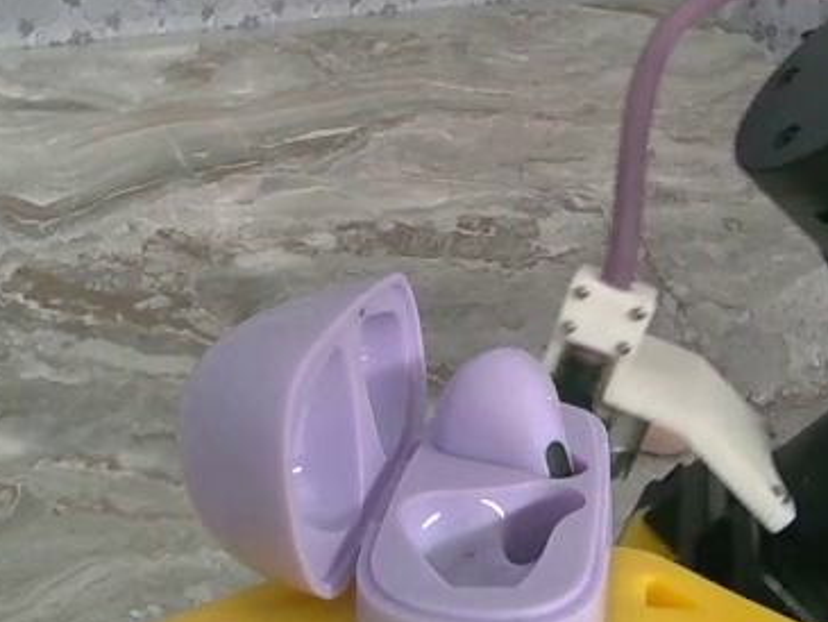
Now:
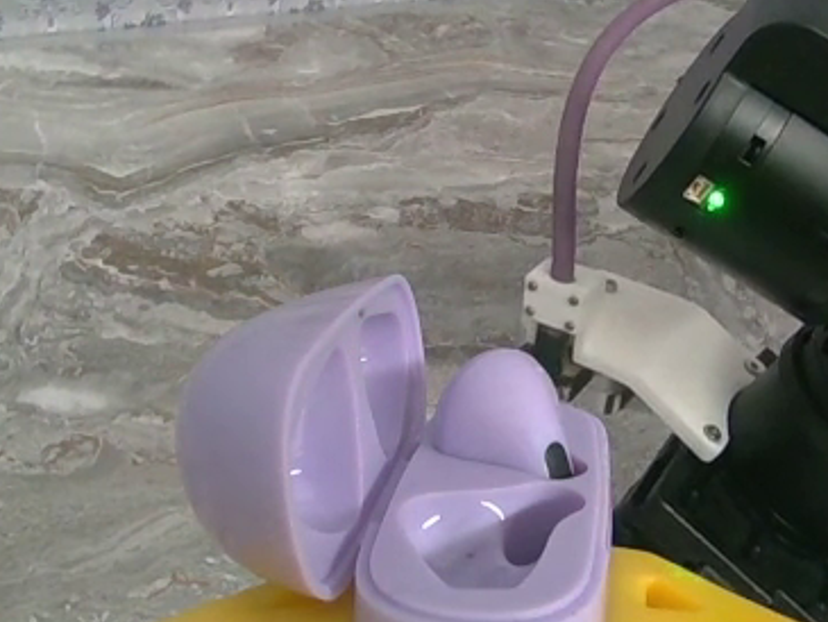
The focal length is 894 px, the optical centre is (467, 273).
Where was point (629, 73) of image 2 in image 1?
[570, 90]
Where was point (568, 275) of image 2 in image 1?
moved
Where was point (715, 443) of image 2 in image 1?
moved
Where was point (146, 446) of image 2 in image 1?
[67, 493]
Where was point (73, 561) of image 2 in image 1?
out of view
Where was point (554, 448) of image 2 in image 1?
on the gripper
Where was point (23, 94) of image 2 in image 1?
out of view
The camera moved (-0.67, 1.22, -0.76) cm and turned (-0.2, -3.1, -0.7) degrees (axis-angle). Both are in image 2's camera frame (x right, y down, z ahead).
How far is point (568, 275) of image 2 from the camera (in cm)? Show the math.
Same point in image 1: it moved, so can't triangulate
Depth by eye ≈ 29.2 cm
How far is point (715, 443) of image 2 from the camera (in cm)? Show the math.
Same point in image 1: it moved, so can't triangulate
Depth by eye ≈ 26.4 cm
